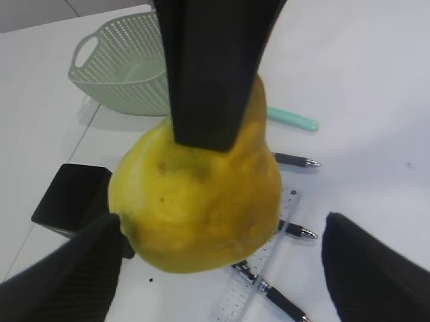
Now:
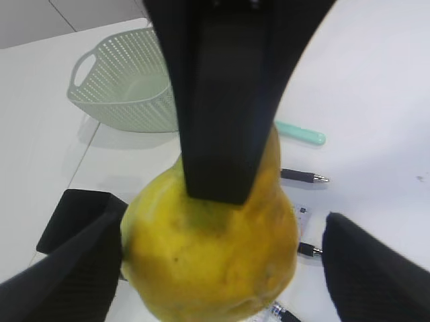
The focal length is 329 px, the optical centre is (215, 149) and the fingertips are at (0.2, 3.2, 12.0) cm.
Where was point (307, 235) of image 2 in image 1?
[296, 216]
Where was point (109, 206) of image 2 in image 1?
[104, 181]
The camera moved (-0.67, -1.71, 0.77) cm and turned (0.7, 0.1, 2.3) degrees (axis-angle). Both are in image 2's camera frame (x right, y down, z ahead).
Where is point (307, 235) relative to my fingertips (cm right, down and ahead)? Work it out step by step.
Match in image 1: (296, 216)
Lens distortion: small
With the camera's turn undone = (296, 216) rotated by (-0.7, -0.1, -2.3) degrees = (298, 217)
Disparity in y = 217 - 235 = -18 px
Pixels from centre = 217 - 149 = 68 px
Depth = (focal length * move down - pixels from centre * move ahead) / disparity = (329 * (-1.71) - 68 * 0.77) / (-18) = (-562.59 - 52.36) / (-18) = -614.95 / (-18) = 34.2 cm
Right of the camera: about 9.5 cm
Down from the camera: about 8.8 cm
Offset = (right, down, depth) - fingertips = (9.5, 8.8, 34.2) - (0.2, 3.2, 12.0) = (9.3, 5.6, 22.2) cm
Is that point where the fingertips would close? no
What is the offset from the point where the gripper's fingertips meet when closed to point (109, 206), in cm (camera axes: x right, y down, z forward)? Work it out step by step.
Match in image 1: (104, 181)
Lens distortion: small, but the shift is too small to rely on once the turn is undone
Estimated depth: about 34.3 cm
Right of the camera: about -10.9 cm
Down from the camera: about 5.9 cm
Offset = (right, down, depth) - fingertips = (-10.9, 5.9, 34.3) - (0.2, 3.2, 12.0) = (-11.1, 2.7, 22.3) cm
Is that point where the fingertips would close? no
